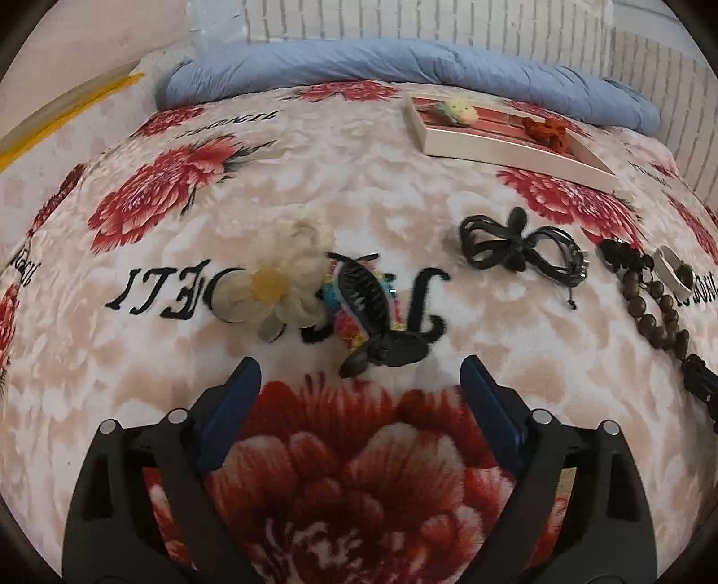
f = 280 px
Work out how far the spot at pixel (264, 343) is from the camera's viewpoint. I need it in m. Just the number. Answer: 0.146
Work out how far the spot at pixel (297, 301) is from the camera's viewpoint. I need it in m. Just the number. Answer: 0.139
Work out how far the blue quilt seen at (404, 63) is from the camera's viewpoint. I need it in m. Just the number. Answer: 0.610
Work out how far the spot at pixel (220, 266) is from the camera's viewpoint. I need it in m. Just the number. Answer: 0.183
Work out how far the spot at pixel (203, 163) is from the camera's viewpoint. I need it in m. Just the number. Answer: 0.308
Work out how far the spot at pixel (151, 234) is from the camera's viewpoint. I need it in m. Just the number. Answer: 0.223
